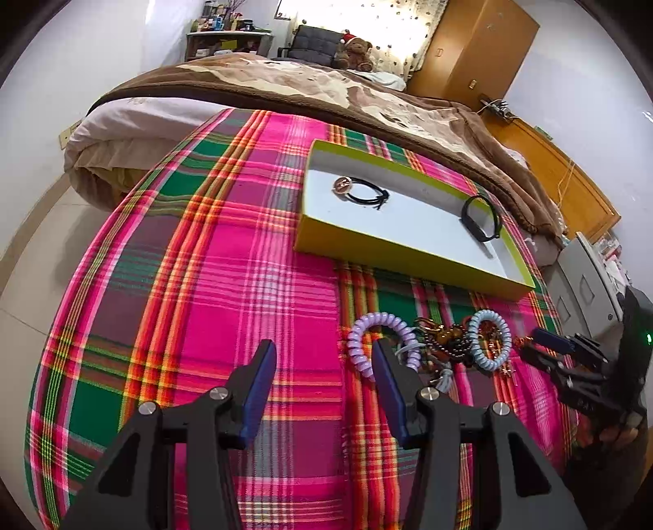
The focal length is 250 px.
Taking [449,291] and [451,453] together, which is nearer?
[451,453]

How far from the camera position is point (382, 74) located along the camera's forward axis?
68.83 inches

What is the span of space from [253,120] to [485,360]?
0.420m

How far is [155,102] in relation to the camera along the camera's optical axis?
358 millimetres

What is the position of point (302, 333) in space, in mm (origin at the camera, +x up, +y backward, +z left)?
(-32, -152, 13)

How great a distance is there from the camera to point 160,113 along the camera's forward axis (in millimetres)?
361

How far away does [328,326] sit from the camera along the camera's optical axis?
6.31 inches

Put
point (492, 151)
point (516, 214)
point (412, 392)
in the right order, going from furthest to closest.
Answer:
point (492, 151), point (516, 214), point (412, 392)

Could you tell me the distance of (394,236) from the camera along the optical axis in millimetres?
231

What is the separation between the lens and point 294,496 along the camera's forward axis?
0.093 metres

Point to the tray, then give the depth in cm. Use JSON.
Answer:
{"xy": [367, 254], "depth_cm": 18.7}

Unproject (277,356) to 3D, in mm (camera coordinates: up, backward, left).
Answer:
(-44, -139, 26)

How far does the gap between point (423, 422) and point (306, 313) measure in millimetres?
106

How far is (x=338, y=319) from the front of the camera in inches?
6.50

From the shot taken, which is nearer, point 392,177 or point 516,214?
point 392,177

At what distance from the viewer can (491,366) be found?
0.554 feet

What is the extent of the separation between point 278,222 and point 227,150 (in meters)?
0.135

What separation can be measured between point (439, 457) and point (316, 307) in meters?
0.126
